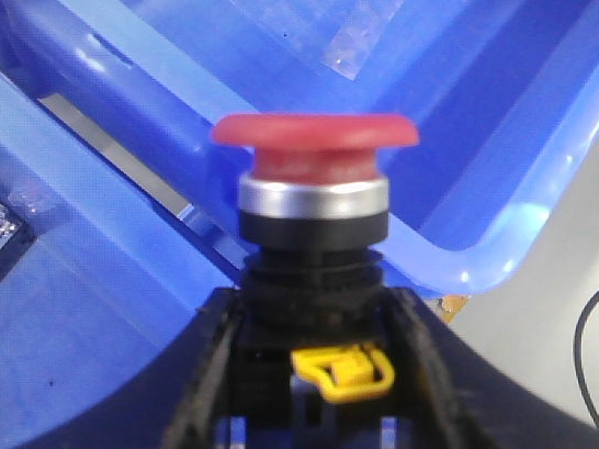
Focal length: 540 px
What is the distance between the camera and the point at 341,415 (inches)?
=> 3.9
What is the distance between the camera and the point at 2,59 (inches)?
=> 12.3
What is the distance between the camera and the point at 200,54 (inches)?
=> 15.0
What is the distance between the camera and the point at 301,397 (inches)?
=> 3.9
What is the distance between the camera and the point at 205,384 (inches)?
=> 3.3
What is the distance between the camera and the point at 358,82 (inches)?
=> 15.9
